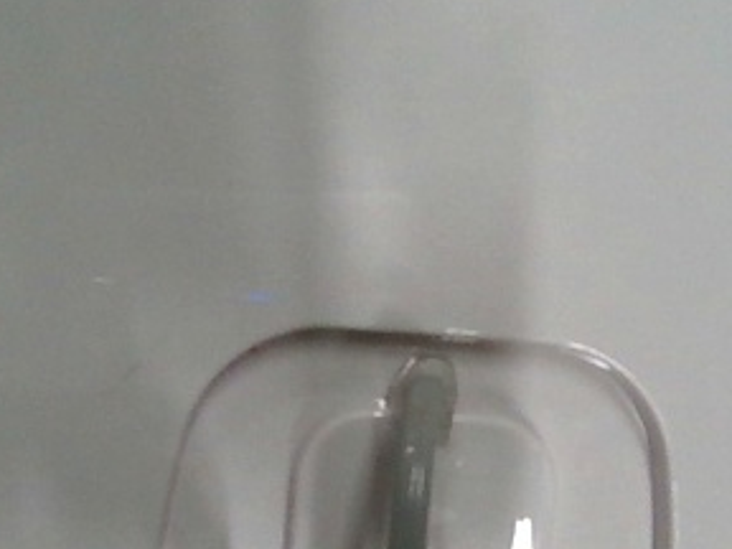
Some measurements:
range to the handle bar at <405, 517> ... 17.5 centimetres.
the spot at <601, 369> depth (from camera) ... 17.8 centimetres.
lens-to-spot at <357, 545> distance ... 17.7 centimetres.
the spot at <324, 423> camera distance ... 17.6 centimetres.
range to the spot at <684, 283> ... 17.8 centimetres.
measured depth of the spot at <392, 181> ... 17.3 centimetres.
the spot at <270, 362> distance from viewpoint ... 17.5 centimetres.
